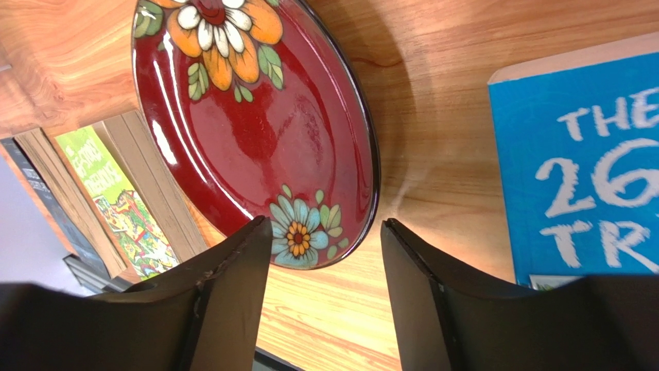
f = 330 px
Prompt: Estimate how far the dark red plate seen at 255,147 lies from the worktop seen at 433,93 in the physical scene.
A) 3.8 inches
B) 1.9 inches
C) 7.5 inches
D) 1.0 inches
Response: A

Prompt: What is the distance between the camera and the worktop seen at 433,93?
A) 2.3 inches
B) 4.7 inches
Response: B

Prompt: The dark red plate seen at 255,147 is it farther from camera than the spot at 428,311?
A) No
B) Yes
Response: B

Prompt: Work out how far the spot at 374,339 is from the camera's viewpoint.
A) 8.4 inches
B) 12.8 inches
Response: A

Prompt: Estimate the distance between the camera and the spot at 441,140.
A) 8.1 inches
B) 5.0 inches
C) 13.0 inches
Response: B

